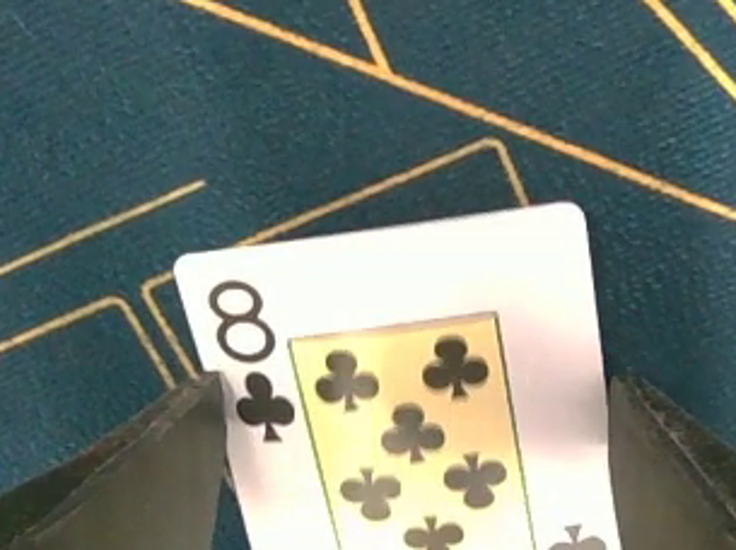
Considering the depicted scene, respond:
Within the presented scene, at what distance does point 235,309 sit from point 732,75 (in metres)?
0.081

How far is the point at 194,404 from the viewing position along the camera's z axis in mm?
134

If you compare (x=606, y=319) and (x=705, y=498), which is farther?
(x=606, y=319)

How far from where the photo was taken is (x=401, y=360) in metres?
0.147

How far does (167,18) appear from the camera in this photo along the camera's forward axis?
13.5 cm

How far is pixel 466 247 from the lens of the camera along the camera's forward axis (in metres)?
0.141

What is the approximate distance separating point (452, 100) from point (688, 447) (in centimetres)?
5.9

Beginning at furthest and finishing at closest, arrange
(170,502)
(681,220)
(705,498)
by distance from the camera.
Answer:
(681,220)
(170,502)
(705,498)

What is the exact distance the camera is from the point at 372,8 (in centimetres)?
13.2

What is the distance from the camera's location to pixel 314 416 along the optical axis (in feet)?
0.497

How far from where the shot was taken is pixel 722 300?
0.142m

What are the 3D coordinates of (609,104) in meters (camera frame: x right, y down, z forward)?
(0.035, -0.025, 0.134)

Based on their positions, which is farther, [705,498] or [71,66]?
[71,66]

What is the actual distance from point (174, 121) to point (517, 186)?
0.167 ft

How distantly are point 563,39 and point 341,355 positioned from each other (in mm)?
58

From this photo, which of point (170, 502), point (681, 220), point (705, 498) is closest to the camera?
point (705, 498)

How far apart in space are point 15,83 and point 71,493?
0.067 metres

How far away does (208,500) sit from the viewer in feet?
0.441

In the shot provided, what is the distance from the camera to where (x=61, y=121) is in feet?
0.464

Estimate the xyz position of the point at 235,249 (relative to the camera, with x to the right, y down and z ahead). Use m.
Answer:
(-0.020, -0.004, 0.145)

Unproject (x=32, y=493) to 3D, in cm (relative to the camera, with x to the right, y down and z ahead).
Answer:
(-3.5, 2.3, 10.2)

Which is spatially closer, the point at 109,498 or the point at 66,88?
the point at 109,498

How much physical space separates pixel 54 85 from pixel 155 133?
0.016 metres
